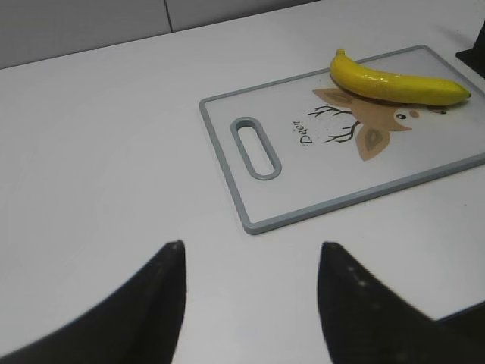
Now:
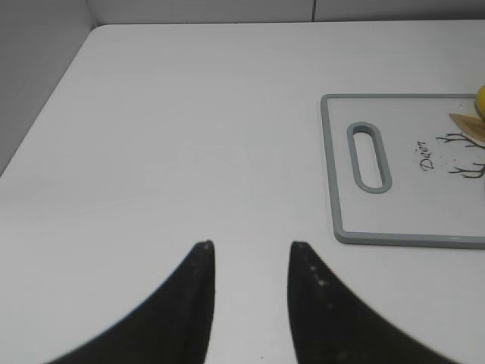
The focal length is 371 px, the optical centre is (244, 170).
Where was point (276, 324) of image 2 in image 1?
[212, 335]
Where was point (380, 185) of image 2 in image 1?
[272, 171]
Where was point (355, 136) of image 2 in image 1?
[239, 132]
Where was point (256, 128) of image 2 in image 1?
[143, 150]
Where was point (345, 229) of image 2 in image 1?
[251, 221]
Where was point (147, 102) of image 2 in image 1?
[15, 155]
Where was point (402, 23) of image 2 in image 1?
[253, 18]
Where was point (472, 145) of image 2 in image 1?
[338, 112]
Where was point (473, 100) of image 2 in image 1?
[328, 73]
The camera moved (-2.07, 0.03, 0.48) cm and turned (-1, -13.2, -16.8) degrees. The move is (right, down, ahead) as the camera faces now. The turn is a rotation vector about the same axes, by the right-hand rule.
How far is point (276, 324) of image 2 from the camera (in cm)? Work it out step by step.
Same point in image 1: (212, 335)
Lens distortion: small
Without the rotation = (212, 335) rotated by (1, 13.2, 16.8) degrees = (252, 322)
Disparity in x = 252 − 276 = -24 px
Pixels from centre = 252 − 244 = 8 px
Depth = (focal length × move right − pixels from centre × move ahead) / disparity = (371 × (-2.07) − 8 × 0.48) / (-24) = (-767.97 − 3.84) / (-24) = -771.81 / (-24) = 32.2 cm
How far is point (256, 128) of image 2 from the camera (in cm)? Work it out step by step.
Same point in image 1: (143, 150)
Lens distortion: small
Without the rotation = (143, 150) rotated by (1, 13.2, 16.8) degrees = (240, 129)
Disparity in x = 240 − 256 = -16 px
Pixels from centre = 240 − 244 = -4 px
Depth = (focal length × move right − pixels from centre × move ahead) / disparity = (371 × (-2.07) − (-4) × 0.48) / (-16) = (-767.97 − (-1.92)) / (-16) = -766.05 / (-16) = 47.9 cm
